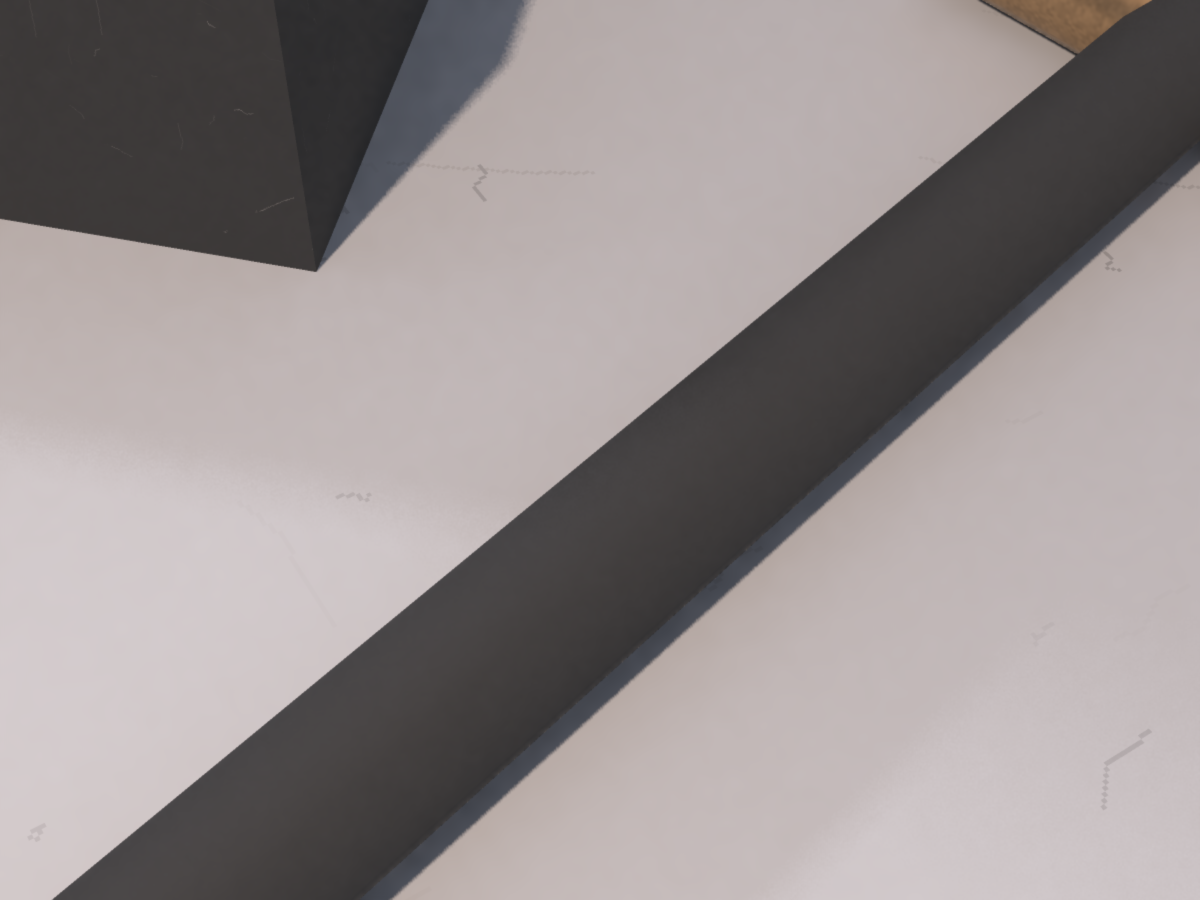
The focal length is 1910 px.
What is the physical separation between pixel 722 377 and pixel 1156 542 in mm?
72

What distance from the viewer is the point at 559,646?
25.1 centimetres

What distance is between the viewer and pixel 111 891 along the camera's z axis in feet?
0.74

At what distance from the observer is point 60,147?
30.8cm

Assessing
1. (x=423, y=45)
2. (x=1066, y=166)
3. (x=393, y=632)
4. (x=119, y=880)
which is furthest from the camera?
(x=423, y=45)

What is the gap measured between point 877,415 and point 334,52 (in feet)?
0.35

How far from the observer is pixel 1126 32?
32.2 centimetres

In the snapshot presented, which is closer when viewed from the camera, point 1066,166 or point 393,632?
point 393,632

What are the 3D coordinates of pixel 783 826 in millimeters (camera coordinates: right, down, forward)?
(25, 51, 259)

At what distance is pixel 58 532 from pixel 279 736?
0.07 metres

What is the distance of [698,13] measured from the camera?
36.1 centimetres

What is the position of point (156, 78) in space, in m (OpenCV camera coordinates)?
(-0.068, -0.057, 0.291)

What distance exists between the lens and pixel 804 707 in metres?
0.27

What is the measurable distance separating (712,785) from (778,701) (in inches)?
0.65

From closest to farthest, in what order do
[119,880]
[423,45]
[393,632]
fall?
[119,880], [393,632], [423,45]

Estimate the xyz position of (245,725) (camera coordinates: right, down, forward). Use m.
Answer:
(-0.050, 0.039, 0.267)

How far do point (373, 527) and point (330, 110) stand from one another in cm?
7.2

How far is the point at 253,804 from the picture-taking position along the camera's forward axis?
0.23 m

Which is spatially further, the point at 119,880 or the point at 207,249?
the point at 207,249

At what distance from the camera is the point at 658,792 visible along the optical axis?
26.2 centimetres

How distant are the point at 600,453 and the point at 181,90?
3.46 inches

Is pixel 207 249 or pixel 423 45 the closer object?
pixel 207 249

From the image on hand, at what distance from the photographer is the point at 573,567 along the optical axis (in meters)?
0.25
